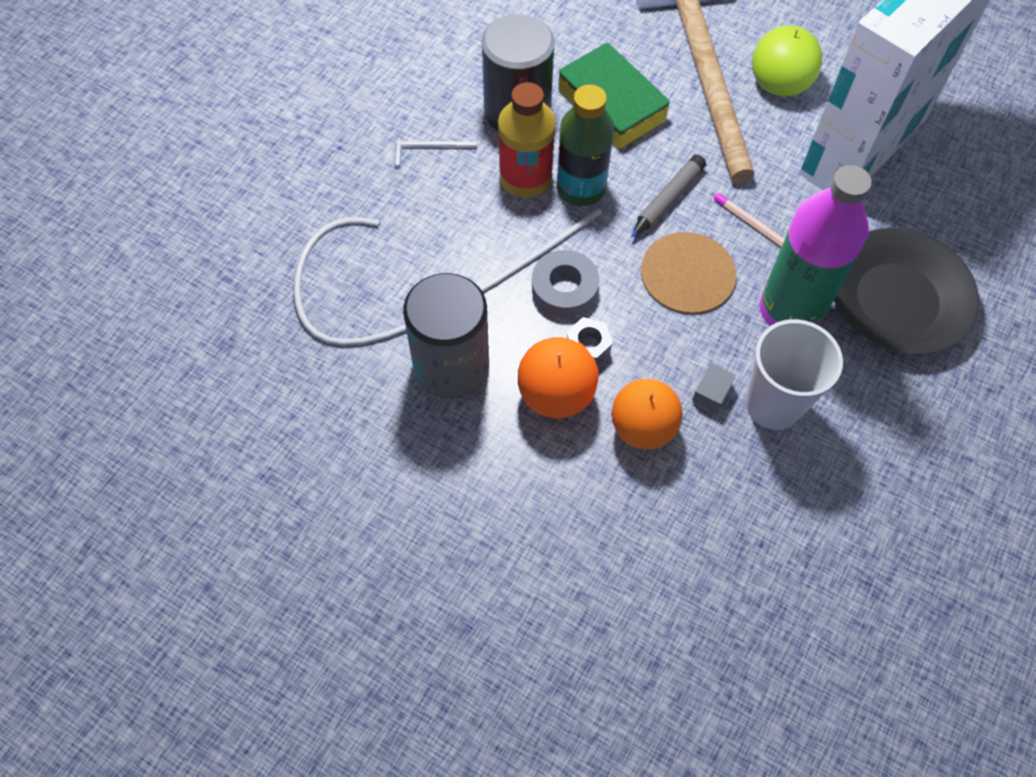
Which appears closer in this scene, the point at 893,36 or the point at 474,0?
the point at 893,36

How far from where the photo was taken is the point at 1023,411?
0.970 m

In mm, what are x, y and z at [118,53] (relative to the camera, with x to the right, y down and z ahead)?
(-453, -380, 1163)

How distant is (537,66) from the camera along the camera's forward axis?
1022 mm

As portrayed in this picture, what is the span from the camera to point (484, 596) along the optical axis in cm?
88.7

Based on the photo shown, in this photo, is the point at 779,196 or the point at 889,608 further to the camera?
the point at 779,196

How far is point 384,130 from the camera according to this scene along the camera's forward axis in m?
1.116

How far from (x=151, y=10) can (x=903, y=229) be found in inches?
34.55

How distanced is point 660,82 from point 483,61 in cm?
22.3

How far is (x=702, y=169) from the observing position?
108.3 cm

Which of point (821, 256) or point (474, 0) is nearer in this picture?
point (821, 256)

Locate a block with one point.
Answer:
[713,388]

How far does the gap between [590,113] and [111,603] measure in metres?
0.615

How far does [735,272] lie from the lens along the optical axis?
3.388ft

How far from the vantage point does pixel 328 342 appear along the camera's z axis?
3.258ft

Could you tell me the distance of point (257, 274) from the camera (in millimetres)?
1032

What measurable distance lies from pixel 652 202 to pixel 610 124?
0.102 meters

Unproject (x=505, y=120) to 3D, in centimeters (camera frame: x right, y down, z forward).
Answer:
(-1.2, -26.2, 100.2)
